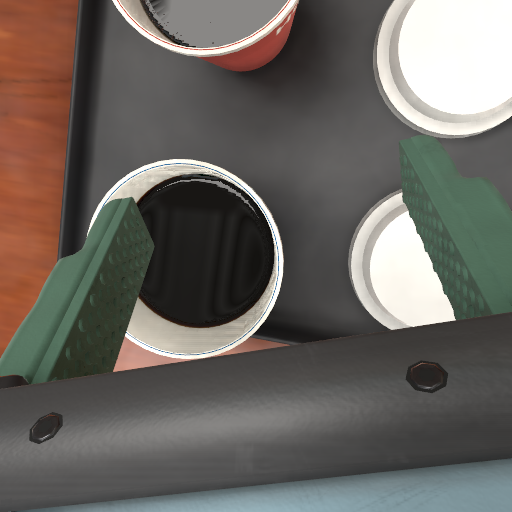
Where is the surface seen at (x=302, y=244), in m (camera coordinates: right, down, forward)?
(0.027, -0.007, 0.277)

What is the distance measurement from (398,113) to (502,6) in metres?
0.065

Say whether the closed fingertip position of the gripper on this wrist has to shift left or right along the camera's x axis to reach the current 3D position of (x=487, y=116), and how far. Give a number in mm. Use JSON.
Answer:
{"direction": "right", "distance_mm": 114}

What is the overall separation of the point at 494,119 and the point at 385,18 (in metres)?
0.075

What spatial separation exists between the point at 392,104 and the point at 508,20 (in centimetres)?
6.3

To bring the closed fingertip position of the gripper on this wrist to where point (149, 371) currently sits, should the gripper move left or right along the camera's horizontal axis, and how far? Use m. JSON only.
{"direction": "left", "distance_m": 0.019}

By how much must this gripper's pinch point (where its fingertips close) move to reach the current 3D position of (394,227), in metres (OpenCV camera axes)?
(0.068, 0.004, 0.099)

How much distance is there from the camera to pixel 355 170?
0.877 ft

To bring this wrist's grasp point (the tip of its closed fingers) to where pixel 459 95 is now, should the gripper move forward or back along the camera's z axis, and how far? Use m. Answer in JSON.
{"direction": "forward", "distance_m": 0.086}

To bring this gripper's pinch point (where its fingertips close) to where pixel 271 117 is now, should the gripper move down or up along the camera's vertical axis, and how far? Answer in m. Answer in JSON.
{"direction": "up", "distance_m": 0.058}

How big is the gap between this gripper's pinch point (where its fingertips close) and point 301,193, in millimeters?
124

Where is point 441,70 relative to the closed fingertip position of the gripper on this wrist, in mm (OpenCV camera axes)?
(87, -72, 85)

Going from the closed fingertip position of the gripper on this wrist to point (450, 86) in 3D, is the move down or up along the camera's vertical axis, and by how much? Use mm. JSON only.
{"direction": "up", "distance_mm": 64}

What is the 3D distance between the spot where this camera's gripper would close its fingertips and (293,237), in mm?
127

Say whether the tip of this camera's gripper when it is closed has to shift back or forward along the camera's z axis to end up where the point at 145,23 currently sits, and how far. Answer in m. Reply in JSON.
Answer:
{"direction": "forward", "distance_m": 0.039}

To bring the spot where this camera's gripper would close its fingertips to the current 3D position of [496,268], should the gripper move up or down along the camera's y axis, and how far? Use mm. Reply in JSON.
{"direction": "down", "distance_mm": 21}

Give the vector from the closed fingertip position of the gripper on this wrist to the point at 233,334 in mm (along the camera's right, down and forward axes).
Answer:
(-13, 51, 50)

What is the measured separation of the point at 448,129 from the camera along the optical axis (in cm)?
25.0

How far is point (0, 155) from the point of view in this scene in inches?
11.59

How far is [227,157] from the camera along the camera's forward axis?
27.4cm
